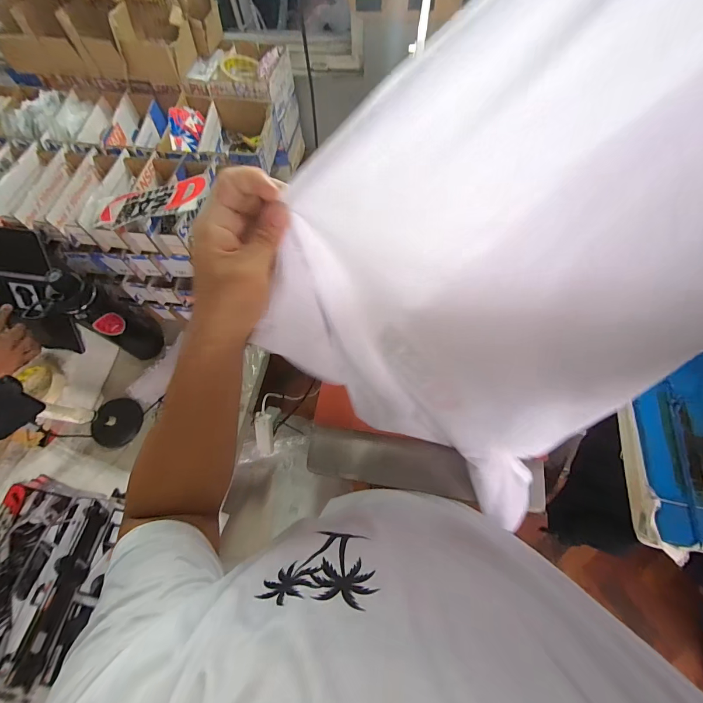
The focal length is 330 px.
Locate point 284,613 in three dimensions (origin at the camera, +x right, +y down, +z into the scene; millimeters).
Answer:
(-42, 163, 207)

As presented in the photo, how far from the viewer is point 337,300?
12.83 inches

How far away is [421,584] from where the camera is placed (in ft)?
0.76

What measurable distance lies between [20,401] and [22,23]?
73.4 cm

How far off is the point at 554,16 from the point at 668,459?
23.84 inches

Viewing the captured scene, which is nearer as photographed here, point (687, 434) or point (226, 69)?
point (687, 434)

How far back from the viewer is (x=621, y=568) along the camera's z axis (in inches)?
48.39

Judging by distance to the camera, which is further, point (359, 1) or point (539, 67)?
point (359, 1)

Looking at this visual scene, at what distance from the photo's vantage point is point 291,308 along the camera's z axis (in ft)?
0.99

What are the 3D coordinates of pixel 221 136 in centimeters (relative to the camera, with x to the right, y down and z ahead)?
(-28.5, -47.0, 72.5)

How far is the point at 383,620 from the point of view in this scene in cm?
20.6

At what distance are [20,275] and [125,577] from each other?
2.516 ft

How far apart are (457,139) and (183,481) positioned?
1.214ft

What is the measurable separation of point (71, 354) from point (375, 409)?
2.174 feet

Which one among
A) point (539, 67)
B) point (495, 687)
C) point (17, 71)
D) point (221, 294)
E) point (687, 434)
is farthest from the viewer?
point (17, 71)

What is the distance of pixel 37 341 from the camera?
68.5 centimetres

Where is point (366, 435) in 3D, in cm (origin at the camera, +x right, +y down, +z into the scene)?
(2.8, 15.2, 60.1)

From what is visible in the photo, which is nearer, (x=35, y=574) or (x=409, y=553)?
(x=409, y=553)

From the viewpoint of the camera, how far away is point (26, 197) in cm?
59.8

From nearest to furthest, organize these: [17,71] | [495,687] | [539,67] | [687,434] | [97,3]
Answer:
1. [539,67]
2. [495,687]
3. [687,434]
4. [97,3]
5. [17,71]

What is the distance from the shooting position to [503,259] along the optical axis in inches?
9.12

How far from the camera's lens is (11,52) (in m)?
0.67

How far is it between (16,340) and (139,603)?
698 millimetres
